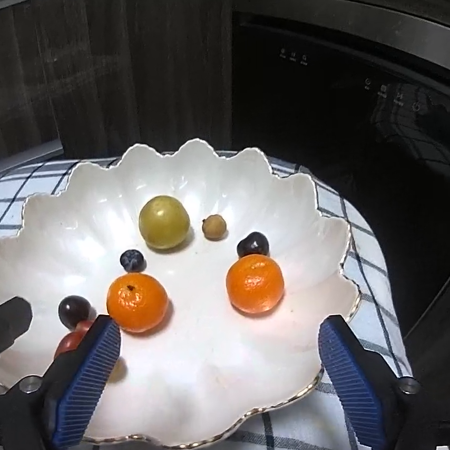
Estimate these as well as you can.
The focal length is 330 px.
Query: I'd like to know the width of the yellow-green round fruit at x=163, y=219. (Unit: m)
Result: Around 0.047 m, I'd say.
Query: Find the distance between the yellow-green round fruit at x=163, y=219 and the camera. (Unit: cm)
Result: Depth: 28.5 cm.
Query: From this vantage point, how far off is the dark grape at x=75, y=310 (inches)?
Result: It's 9.2 in away.
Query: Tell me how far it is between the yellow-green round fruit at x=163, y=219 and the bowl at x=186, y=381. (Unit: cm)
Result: The distance is about 14.0 cm.
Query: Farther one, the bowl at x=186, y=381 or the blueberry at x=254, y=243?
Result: That's the blueberry.
